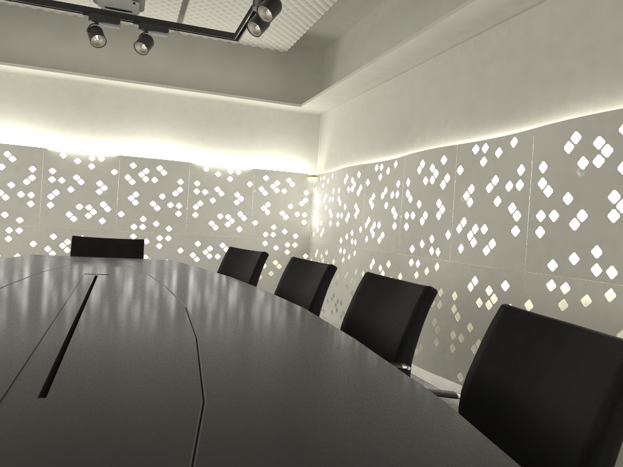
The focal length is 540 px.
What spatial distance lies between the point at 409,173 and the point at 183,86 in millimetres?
2523

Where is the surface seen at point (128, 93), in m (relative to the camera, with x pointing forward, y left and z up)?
(4.80, 1.63, 1.24)

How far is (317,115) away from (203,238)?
1673 mm

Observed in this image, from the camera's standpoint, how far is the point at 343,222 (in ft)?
14.8

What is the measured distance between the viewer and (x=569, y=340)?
97 cm

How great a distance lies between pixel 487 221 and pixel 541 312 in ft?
1.83

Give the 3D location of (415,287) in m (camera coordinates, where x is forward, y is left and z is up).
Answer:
(1.56, -0.30, -0.16)

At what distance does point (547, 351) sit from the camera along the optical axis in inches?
39.7

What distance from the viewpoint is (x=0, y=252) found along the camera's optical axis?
173 inches

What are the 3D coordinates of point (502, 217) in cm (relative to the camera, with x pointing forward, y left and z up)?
(261, -92, 8)

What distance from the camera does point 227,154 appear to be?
511cm

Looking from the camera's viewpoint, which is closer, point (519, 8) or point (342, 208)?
point (519, 8)

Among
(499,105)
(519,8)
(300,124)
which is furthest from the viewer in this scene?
(300,124)

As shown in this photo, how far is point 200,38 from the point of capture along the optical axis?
499cm

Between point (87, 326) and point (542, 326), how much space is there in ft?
3.08

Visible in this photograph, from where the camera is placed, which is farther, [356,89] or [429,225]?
[356,89]

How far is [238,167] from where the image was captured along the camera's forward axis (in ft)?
16.5

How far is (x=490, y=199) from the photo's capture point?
8.89ft

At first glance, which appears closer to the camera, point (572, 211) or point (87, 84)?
point (572, 211)

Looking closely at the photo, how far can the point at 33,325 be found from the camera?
1122 mm

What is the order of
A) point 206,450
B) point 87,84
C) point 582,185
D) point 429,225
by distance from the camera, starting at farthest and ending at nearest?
1. point 87,84
2. point 429,225
3. point 582,185
4. point 206,450

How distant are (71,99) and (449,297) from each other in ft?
11.9

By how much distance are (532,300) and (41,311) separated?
197cm
